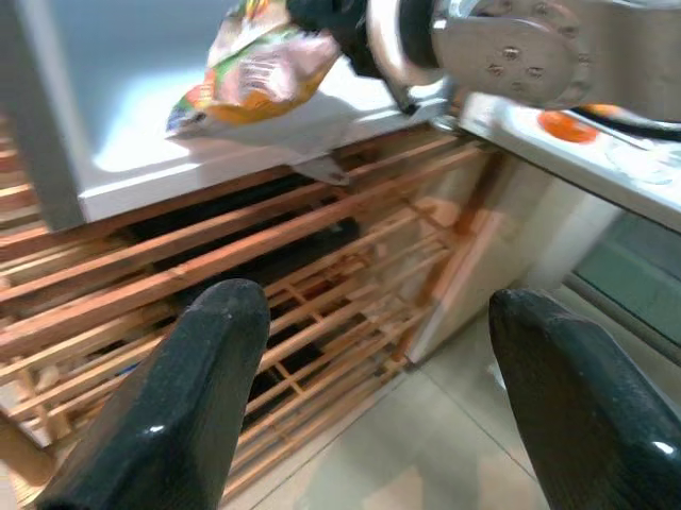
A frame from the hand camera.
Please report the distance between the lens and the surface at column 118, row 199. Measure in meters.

0.292

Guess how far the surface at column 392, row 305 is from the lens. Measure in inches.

31.3

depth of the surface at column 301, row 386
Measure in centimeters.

76.8

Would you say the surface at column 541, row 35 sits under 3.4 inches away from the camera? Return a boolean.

false

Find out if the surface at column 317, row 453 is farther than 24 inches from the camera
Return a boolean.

true

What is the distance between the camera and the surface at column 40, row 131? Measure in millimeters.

244

